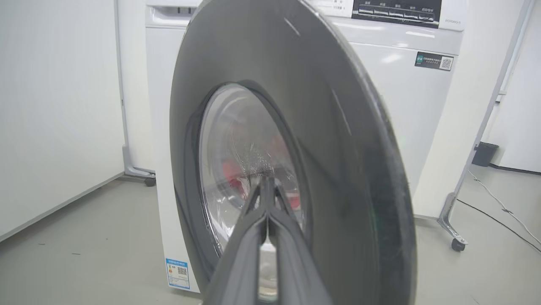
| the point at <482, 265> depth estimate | 759 millimeters. |
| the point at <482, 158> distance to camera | 2019 millimeters. |
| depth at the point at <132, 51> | 882 millimeters. |
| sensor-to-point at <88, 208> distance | 777 millimeters. |
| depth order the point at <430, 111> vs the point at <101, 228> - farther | The point at <101, 228>. |
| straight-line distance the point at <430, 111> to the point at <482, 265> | 868 millimeters. |
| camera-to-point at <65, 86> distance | 698 millimeters. |
